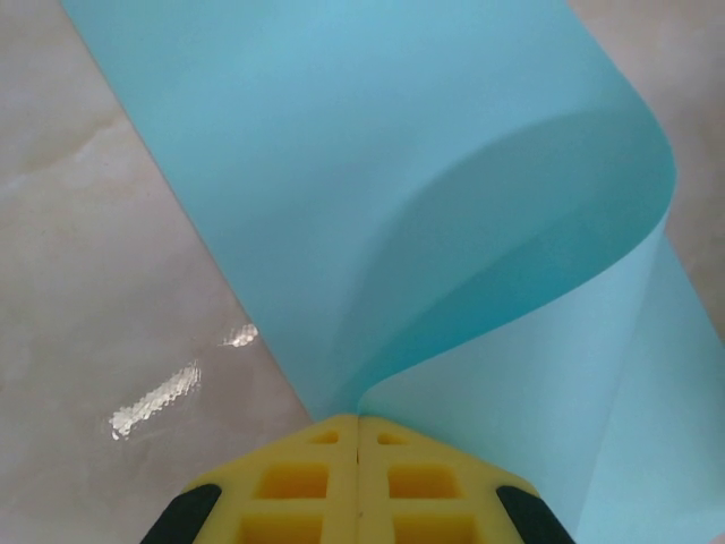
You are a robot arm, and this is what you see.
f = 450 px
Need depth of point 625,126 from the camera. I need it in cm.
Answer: About 10.5cm.
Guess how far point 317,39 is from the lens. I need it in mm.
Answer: 97mm, roughly.
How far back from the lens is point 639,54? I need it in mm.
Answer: It's 104mm away.
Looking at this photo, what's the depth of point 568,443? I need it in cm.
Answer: Looks like 10.6cm.
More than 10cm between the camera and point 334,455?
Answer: no
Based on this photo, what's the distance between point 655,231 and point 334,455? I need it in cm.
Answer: They're about 9.3cm apart.
